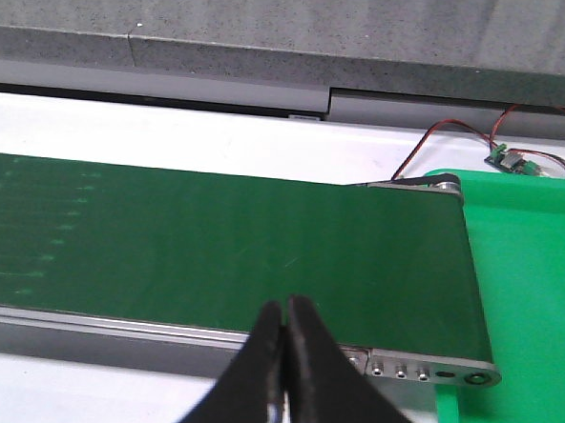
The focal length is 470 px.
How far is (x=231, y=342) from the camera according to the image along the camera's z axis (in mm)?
307

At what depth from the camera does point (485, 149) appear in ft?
1.804

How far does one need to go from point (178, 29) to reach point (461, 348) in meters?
0.440

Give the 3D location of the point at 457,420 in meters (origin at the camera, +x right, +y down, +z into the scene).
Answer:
(0.115, 0.138, 0.313)

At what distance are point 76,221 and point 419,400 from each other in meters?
0.291

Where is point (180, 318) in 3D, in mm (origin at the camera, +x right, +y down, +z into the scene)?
(-67, 71, 312)

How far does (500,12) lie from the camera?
1.939 feet

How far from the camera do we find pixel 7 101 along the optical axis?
58.5cm

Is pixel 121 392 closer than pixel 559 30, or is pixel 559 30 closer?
pixel 121 392

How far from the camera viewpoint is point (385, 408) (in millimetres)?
69

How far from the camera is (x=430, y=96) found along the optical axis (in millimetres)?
553

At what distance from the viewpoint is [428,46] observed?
52.5 cm

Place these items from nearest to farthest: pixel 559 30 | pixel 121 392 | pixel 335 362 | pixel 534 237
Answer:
pixel 335 362
pixel 121 392
pixel 534 237
pixel 559 30

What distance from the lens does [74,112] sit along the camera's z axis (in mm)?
573

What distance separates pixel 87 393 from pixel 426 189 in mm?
309

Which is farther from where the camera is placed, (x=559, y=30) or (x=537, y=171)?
(x=559, y=30)

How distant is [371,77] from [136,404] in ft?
1.283
